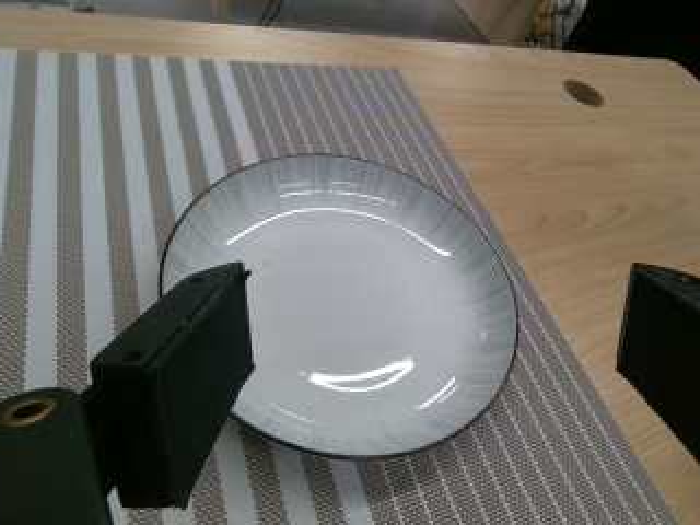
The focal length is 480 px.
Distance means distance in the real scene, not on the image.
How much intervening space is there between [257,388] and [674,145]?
49.5cm

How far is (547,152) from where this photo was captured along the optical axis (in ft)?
1.34

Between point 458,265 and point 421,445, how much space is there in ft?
0.39

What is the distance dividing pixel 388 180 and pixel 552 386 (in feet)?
0.51

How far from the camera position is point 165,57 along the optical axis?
364mm

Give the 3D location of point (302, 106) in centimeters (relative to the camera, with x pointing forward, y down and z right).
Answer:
(36.7, -11.9, -3.5)

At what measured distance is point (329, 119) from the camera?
0.36 meters

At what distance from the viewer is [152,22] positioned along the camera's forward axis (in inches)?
15.30

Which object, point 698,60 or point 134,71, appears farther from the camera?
point 698,60

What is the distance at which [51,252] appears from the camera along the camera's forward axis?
0.814 ft

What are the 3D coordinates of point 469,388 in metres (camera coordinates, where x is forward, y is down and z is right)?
(0.227, 0.061, 0.058)

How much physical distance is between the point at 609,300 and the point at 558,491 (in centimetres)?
14.5

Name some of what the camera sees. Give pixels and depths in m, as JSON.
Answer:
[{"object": "white plate", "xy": [340, 300], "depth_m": 0.265}]

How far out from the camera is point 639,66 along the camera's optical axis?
58.2cm

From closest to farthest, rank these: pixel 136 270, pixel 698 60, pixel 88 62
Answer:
pixel 136 270 < pixel 88 62 < pixel 698 60

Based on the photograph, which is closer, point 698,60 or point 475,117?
point 475,117

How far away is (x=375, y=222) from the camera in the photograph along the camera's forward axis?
29.6 centimetres

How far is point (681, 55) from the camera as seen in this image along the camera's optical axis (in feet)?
3.79
